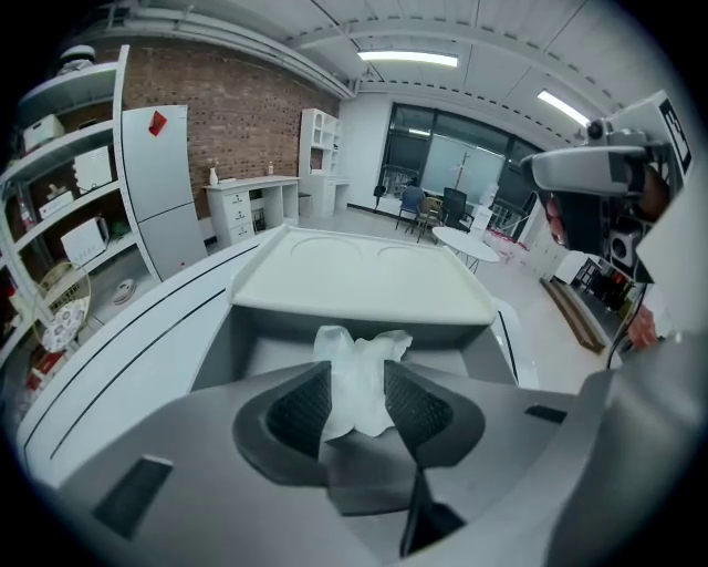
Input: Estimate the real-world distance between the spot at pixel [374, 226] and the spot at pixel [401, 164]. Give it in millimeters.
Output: roughly 1789 millimeters
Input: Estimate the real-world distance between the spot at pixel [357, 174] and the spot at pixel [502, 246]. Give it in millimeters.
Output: roughly 3452 millimeters
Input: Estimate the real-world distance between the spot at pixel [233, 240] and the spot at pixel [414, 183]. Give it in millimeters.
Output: roughly 3745 millimeters
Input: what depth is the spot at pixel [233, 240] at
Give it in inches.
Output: Depth: 65.6 inches.
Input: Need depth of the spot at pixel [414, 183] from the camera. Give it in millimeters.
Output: Roughly 3447 millimeters.
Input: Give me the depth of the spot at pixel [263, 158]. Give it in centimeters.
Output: Its depth is about 200.1 centimeters.
